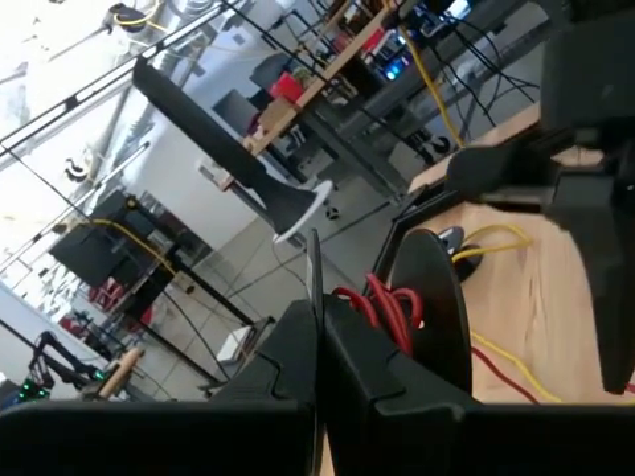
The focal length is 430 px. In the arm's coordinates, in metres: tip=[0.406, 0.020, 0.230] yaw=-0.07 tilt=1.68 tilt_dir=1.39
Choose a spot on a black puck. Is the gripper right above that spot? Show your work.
Black puck: at (442, 320)
Spot straight below the gripper: below the picture
Gap right in the picture ≈ 0.021 m
Gap up in the picture ≈ 0.009 m
Picture right, in the arm's axes = (cos(yaw), sin(yaw)) = (cos(-0.07), sin(-0.07)) = (0.998, -0.070)
Picture up, in the arm's axes = (-sin(yaw), cos(yaw)) = (0.070, 0.998)
Move = gap right × picture right + gap up × picture up = 0.021 × (0.998, -0.070) + 0.009 × (0.070, 0.998) = (0.022, 0.008) m
Target = tip + move = (0.406, 0.020) + (0.022, 0.008) = (0.428, 0.028) m
Distance to move = √(0.022² + 0.008²) = 0.023 m
Lined up (within 0.02 m)? 0.023 ≥ 0.02, so no
